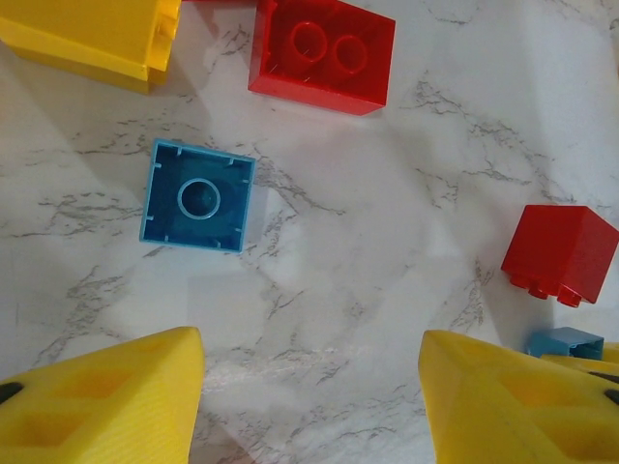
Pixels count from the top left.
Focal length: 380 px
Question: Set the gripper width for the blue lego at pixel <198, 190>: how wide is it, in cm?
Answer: Probably around 3.1 cm.

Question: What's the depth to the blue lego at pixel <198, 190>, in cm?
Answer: Close to 12.2 cm.

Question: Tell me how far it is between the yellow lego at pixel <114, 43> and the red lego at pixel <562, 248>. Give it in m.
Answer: Roughly 0.195 m.

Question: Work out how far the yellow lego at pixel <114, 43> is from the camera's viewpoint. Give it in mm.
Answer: Maybe 98 mm.

